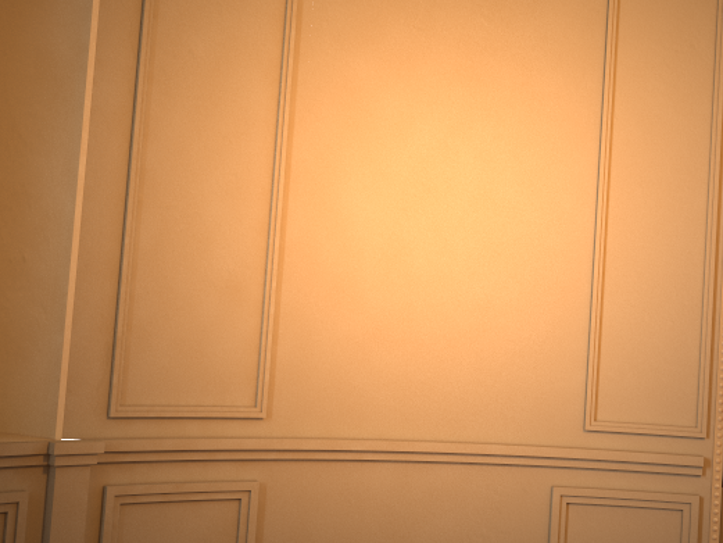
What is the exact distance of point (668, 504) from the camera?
566 centimetres

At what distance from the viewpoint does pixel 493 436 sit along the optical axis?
564 centimetres

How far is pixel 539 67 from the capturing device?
18.8 ft

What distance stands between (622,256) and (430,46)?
1327mm

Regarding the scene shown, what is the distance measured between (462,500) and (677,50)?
2.34 m

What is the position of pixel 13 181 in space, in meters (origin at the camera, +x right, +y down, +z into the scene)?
(-1.35, -0.35, 4.86)

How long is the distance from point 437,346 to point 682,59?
1.80 m

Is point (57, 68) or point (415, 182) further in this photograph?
point (415, 182)

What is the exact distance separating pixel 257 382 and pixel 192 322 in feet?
1.30

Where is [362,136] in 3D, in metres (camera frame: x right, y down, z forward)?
(0.01, -0.60, 5.49)

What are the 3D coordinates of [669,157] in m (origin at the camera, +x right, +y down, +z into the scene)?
(1.46, -0.54, 5.74)

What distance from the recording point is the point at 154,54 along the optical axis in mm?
4970

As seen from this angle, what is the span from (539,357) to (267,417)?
131 cm

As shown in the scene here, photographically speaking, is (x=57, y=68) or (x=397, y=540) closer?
(x=57, y=68)

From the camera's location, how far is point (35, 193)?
4.84 meters

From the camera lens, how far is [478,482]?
221 inches

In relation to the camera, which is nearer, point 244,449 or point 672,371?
point 244,449

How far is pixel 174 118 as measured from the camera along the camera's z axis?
16.5 ft

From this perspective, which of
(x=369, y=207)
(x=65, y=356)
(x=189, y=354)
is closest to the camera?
(x=65, y=356)

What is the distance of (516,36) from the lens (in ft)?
18.7

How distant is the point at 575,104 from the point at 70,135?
235cm

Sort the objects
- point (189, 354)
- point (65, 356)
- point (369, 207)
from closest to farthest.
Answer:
point (65, 356)
point (189, 354)
point (369, 207)

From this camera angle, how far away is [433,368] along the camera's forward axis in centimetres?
558
